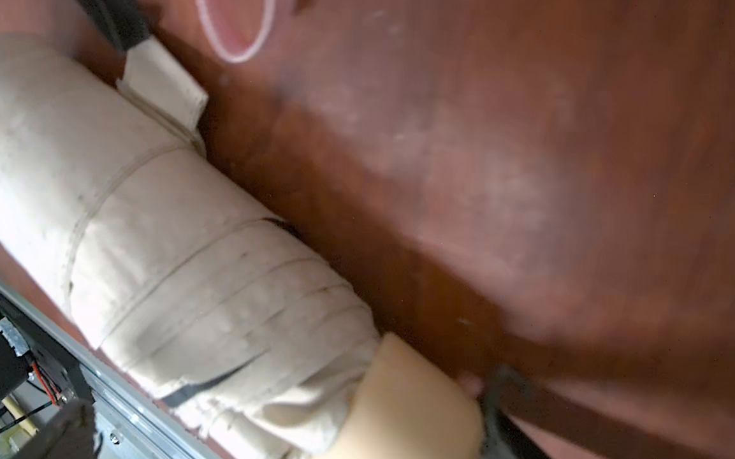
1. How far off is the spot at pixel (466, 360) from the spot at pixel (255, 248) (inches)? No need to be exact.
2 inches.
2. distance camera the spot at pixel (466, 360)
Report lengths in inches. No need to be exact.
4 inches.
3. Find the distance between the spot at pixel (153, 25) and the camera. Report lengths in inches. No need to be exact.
4 inches.
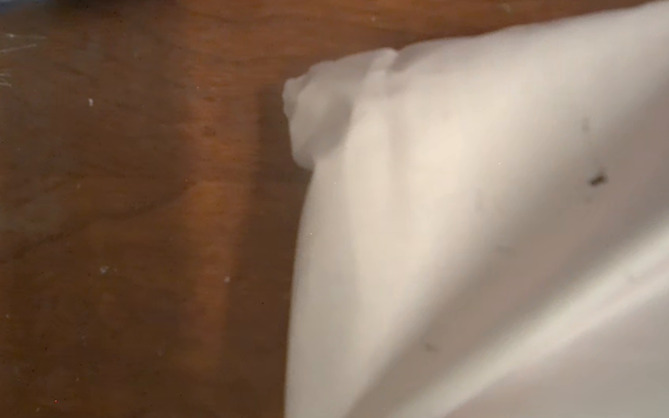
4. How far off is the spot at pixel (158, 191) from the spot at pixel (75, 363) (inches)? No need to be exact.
2 inches.
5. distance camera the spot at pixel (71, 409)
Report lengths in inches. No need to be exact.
6 inches.
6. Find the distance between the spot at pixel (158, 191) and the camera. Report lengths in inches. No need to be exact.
5 inches.
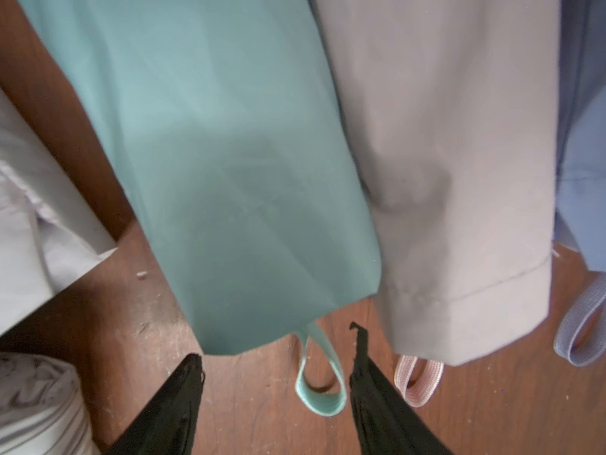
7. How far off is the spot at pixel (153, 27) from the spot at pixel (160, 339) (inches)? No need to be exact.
4 inches.
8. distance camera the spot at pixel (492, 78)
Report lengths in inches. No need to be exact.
3 inches.
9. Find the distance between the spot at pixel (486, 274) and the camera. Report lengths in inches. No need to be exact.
3 inches.
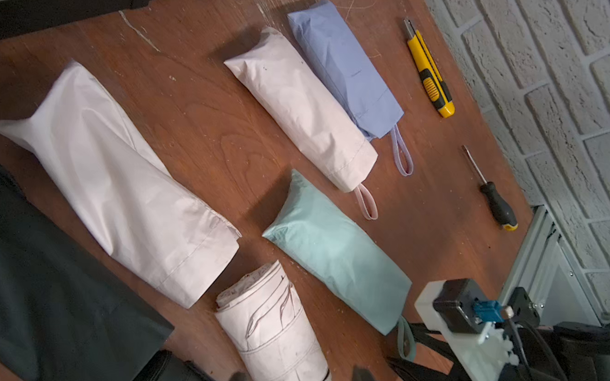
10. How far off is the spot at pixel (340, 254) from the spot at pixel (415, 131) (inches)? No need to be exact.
10 inches.
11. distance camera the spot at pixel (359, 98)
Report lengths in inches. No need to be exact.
15 inches.
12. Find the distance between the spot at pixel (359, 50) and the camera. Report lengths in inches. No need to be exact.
15 inches.
